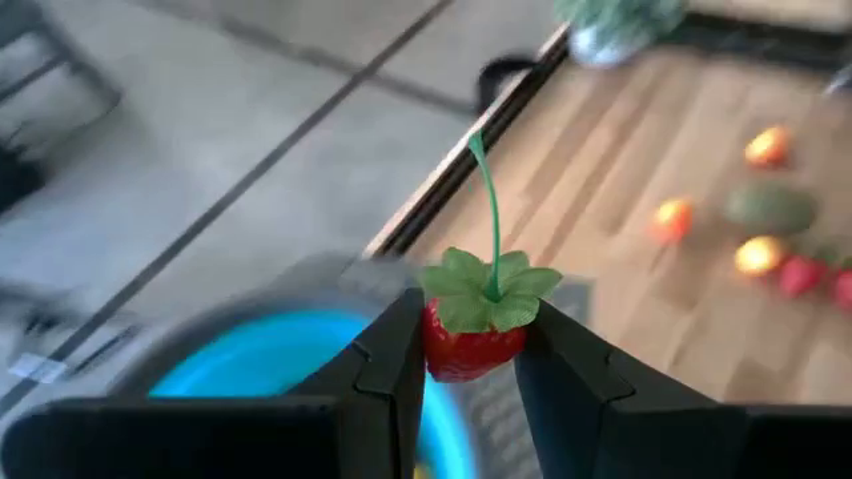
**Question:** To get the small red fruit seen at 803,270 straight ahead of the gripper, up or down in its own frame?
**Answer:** down

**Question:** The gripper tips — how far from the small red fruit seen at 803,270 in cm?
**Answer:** 40.6

